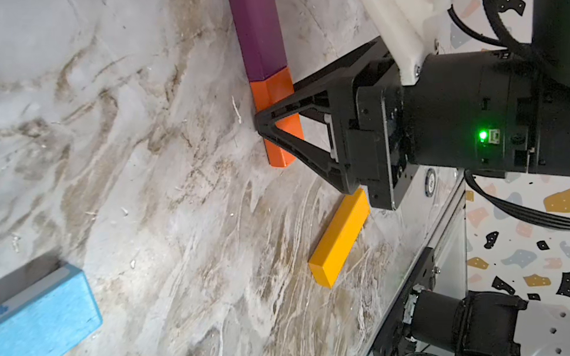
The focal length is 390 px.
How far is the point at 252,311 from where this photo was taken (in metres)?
0.29

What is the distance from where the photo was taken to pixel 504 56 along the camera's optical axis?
19.7 centimetres

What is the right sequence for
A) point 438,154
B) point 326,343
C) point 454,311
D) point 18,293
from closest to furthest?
point 18,293 → point 438,154 → point 326,343 → point 454,311

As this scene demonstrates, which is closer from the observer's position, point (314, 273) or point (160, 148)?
point (160, 148)

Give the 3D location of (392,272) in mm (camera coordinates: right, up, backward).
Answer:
(132, -110, -509)

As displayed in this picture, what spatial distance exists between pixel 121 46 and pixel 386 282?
0.41 m

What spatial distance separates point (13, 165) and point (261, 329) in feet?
0.68

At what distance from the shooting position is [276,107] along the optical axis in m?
0.25

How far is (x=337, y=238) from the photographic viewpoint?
1.154ft

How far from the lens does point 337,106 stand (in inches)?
8.19

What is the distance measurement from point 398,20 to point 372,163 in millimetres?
67

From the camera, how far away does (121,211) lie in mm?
196

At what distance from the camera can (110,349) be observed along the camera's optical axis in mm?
199

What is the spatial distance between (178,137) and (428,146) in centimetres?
13.5

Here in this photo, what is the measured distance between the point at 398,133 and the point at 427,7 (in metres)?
0.06

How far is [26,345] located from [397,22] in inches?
8.27

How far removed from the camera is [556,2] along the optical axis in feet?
0.44

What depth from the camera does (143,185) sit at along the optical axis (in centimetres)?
20.5

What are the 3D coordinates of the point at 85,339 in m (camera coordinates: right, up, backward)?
(-0.097, -0.073, -0.187)

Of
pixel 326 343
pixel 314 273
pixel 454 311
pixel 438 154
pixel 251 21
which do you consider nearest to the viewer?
pixel 438 154

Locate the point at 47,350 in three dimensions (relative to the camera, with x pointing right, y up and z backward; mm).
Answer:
(-99, -67, -159)

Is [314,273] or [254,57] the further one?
[314,273]
